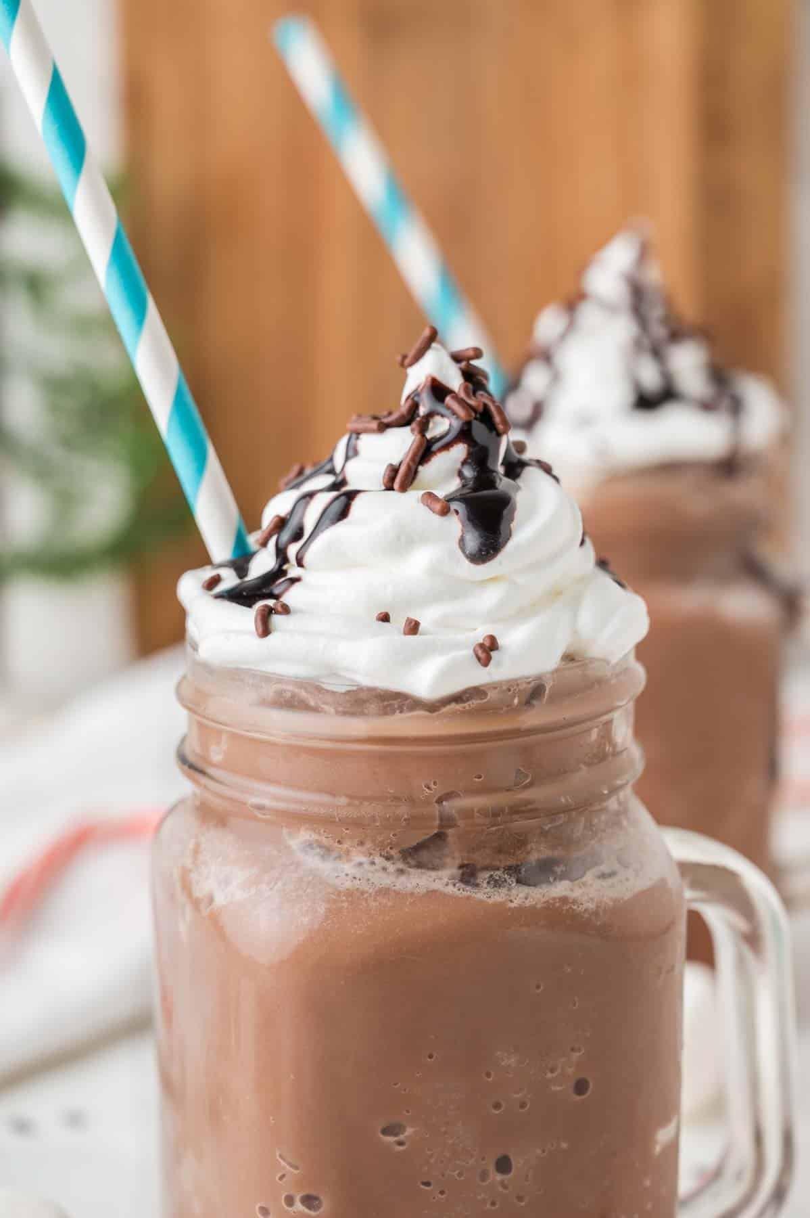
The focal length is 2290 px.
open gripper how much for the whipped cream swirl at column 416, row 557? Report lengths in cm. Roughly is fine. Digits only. 6
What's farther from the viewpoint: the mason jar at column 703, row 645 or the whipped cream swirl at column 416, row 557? mason jar
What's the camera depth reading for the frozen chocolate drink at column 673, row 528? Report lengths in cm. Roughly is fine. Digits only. 45
